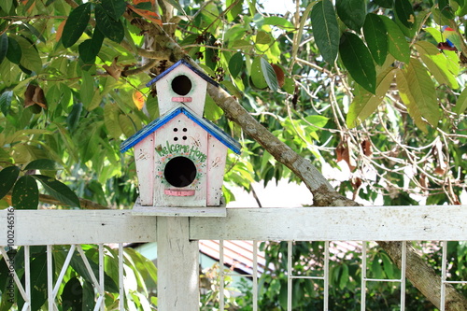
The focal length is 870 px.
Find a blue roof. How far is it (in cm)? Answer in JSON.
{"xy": [191, 117], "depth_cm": 184.5}
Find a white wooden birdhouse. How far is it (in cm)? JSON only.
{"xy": [180, 146], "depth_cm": 186.0}
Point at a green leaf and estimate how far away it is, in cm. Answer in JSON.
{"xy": [418, 93], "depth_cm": 194.4}
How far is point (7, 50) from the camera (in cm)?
213.1
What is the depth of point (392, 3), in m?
1.728
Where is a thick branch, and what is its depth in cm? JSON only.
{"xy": [324, 187], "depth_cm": 204.8}
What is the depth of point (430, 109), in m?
1.940
